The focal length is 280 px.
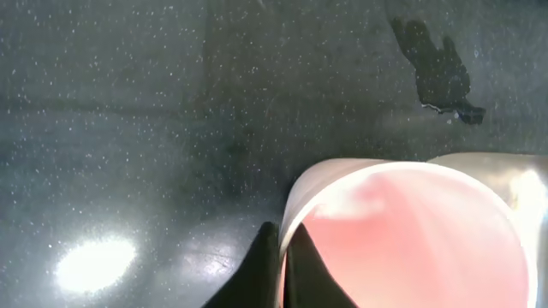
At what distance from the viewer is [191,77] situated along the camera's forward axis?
0.15 m

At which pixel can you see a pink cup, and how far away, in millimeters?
(411, 231), 133 millimeters

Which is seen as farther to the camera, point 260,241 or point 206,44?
point 206,44

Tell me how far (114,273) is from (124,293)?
0.041ft

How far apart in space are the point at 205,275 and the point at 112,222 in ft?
0.19

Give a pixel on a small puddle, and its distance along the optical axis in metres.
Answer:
(437, 73), 0.190 metres

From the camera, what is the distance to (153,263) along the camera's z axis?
0.486 feet

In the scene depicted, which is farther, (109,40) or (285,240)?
(109,40)

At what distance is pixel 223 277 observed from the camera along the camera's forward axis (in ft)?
0.52

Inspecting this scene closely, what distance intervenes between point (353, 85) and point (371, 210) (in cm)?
7.8

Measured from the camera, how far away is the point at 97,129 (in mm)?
138

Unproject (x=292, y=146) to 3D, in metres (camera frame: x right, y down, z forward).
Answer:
(0.015, -0.005, 0.166)

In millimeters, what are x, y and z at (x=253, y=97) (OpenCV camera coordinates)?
(-8, -33, 158)

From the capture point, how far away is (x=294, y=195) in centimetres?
15.8

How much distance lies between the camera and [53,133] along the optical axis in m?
0.13

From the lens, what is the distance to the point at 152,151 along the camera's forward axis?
145mm

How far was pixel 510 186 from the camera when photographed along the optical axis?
0.696 feet

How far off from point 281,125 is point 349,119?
4.5cm

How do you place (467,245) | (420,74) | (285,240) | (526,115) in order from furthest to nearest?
(526,115)
(420,74)
(467,245)
(285,240)
